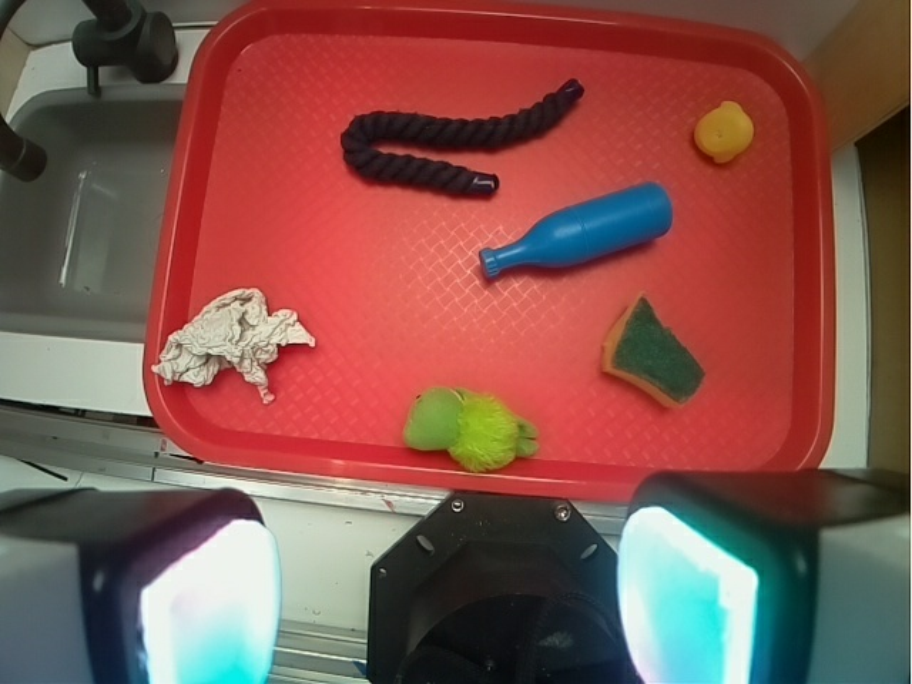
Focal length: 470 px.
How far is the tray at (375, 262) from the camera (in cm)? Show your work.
True span ≈ 43.4 cm
Edges: (164, 221), (833, 274)
Apparent span = √((833 - 164)² + (274 - 221)²) = 671 px
Depth = focal length · true span / apparent span = 470 · 43.4 / 671 = 30.4 cm
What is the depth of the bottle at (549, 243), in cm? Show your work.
True span ≈ 11.8 cm
Edges: (481, 267), (670, 202)
Apparent span = √((670 - 481)² + (267 - 202)²) = 200 px
Depth = focal length · true span / apparent span = 470 · 11.8 / 200 = 27.7 cm
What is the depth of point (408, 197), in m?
0.308
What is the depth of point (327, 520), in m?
0.299
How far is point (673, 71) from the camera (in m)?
0.310
